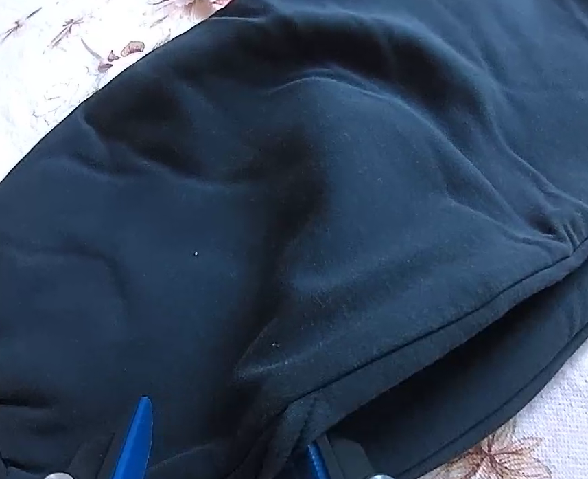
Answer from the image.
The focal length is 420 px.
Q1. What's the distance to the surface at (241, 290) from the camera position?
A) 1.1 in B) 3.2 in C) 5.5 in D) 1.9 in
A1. C

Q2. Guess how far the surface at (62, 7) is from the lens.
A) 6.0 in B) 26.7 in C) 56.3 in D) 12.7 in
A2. D

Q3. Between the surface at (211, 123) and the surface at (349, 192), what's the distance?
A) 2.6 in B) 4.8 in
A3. A

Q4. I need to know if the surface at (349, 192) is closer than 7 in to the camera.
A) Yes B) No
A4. A

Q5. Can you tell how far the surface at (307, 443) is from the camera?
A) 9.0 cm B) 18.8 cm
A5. A

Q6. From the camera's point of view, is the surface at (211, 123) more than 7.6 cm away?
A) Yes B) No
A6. A

